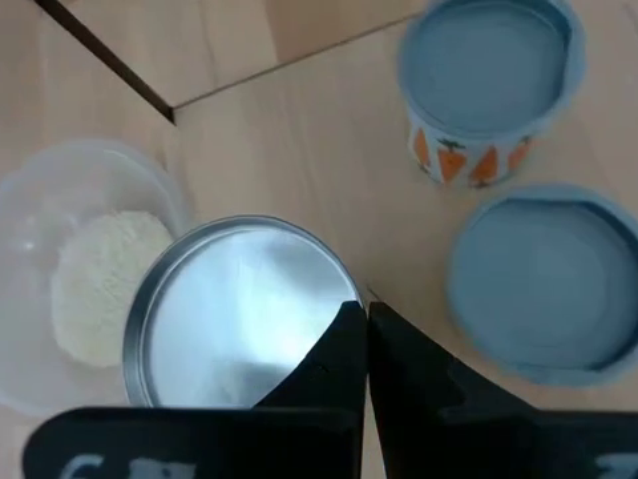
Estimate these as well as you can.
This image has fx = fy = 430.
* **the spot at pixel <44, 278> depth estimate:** 11.1 inches
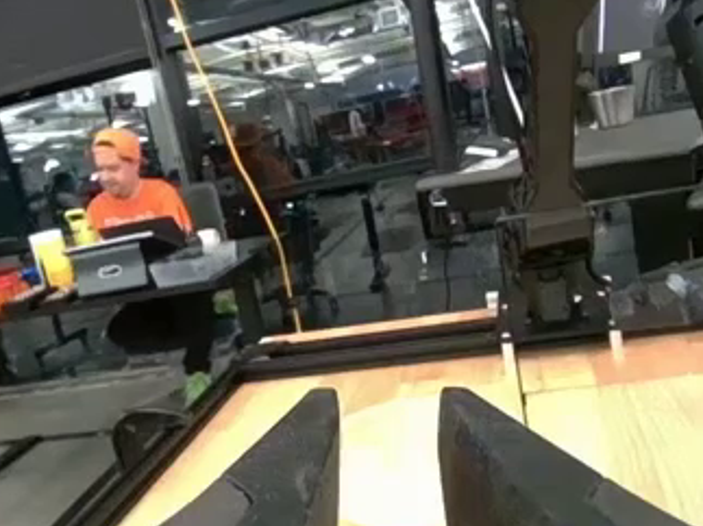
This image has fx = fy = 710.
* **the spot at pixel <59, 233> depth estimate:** 90.2 inches
